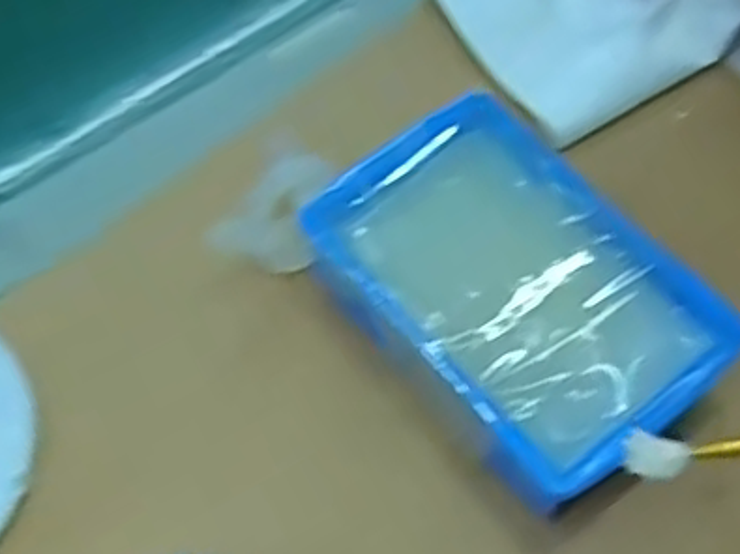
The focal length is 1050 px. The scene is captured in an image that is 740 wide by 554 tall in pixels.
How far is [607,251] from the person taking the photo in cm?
38.0

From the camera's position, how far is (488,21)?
0.491 m

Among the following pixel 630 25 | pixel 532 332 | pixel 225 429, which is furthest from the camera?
pixel 630 25

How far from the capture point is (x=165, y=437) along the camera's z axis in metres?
0.411

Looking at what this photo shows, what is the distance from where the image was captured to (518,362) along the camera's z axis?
37.1 centimetres

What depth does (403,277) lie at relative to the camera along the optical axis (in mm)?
384

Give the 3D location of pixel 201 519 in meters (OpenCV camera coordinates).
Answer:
(-0.065, 0.093, 0.403)

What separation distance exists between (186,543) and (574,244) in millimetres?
184

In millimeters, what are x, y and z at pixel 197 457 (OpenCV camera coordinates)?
(-68, 71, 411)

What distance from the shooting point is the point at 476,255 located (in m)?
0.386

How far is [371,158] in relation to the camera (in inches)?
15.74

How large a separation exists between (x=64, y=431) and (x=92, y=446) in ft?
0.040

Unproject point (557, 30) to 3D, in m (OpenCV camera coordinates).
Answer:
(0.086, -0.113, 0.483)

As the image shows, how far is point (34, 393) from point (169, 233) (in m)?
0.082

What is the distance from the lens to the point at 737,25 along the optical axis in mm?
483

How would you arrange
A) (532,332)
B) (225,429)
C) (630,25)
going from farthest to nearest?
(630,25) > (225,429) > (532,332)

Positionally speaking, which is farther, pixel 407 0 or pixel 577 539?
pixel 407 0

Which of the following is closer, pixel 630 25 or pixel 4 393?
pixel 4 393

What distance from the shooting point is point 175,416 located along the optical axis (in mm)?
414

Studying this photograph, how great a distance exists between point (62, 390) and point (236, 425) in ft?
0.227

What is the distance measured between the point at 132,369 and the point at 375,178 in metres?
0.123

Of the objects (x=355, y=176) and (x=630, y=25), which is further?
(x=630, y=25)
